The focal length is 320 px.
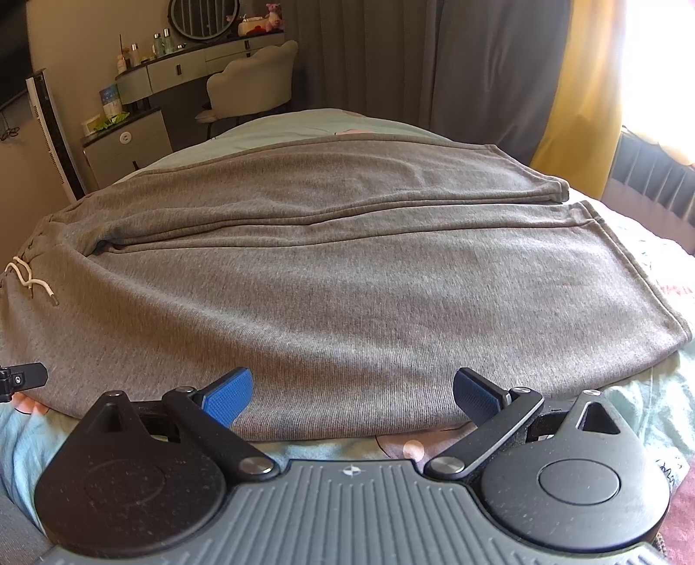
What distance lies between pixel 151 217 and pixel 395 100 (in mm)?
1262

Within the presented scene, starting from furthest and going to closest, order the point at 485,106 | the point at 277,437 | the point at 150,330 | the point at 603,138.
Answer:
the point at 485,106, the point at 603,138, the point at 150,330, the point at 277,437

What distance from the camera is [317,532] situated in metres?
0.042

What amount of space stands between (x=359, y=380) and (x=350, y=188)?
24.8 cm

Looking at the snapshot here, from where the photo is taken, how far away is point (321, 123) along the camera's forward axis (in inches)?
25.84

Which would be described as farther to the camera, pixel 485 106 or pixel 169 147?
pixel 169 147

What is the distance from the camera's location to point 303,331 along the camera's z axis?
0.805 ft

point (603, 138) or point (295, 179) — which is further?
point (603, 138)

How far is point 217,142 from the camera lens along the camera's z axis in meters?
0.608

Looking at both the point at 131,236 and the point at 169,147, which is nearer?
the point at 131,236

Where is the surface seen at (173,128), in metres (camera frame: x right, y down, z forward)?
(-0.882, -0.831, 1.292)

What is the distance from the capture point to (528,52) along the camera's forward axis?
0.766m

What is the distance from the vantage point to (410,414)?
19.3 cm

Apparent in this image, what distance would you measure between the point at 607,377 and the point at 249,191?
0.426 metres

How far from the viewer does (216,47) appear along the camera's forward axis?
1147 mm

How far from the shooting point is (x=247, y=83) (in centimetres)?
118.2

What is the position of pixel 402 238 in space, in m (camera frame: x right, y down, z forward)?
(0.050, -0.057, 0.316)

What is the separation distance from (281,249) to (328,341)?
114mm

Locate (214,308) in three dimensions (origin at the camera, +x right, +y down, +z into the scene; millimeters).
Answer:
(-112, 10, 252)

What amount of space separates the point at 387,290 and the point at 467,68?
1.155m

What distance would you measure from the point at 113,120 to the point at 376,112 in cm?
129.0

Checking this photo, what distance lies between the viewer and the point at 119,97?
44.27 inches

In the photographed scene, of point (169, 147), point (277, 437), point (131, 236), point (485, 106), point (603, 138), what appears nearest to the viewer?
point (277, 437)
